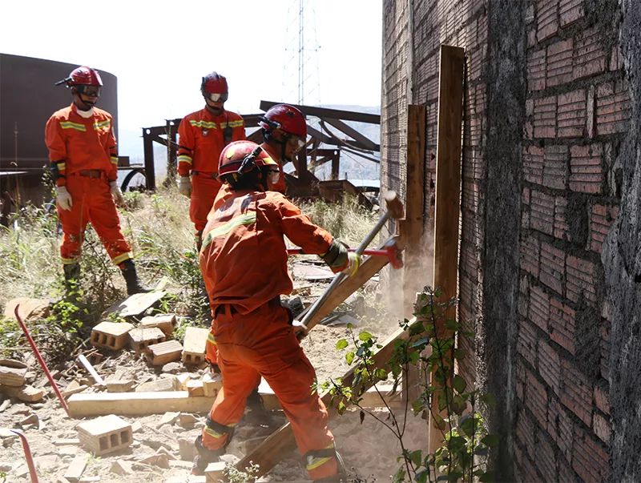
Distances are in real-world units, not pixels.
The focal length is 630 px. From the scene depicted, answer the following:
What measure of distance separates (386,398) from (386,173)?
8.52ft

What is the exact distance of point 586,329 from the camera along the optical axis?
149cm

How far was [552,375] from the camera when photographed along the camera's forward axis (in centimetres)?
172

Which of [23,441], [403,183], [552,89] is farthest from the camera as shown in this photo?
[403,183]

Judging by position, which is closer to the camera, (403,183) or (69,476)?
(69,476)

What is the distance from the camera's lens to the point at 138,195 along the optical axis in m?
11.3

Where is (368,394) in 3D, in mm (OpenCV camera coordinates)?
(317, 1017, 4203)

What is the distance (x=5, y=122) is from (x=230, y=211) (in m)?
10.5

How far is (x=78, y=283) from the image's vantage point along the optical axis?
6129 mm

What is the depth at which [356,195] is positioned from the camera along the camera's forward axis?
414 inches

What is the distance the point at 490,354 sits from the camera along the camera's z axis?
7.76 feet

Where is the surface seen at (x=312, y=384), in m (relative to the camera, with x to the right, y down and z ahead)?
(-0.04, 0.67, 2.95)

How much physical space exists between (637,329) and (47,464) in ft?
11.9

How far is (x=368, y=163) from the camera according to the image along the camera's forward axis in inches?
2362

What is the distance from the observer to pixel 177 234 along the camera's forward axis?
26.6ft

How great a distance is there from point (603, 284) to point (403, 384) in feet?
9.08

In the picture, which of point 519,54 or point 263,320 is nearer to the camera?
point 519,54

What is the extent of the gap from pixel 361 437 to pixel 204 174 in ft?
11.3

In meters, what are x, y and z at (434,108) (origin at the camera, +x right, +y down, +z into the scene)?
(0.64, -0.74, 3.54)

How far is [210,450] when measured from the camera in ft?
11.3

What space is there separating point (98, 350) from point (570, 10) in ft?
16.1

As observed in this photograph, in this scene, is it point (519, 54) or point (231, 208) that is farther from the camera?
point (231, 208)

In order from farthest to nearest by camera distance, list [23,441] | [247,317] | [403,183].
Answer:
1. [403,183]
2. [247,317]
3. [23,441]
